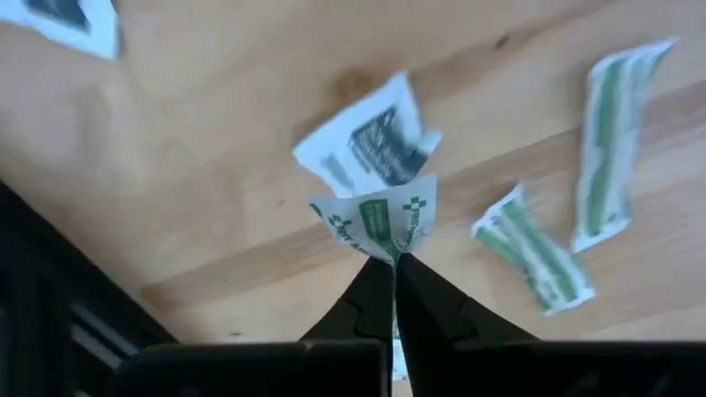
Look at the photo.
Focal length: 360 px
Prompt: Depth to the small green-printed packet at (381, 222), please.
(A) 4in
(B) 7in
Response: A

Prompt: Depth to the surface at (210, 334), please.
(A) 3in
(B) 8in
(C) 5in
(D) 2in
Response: B

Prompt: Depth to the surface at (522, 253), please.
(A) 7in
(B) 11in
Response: A

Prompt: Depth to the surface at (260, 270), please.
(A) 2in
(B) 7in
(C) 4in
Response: B

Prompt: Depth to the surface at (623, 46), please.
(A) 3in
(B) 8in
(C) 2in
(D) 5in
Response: D

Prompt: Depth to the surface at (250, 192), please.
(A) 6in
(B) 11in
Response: A

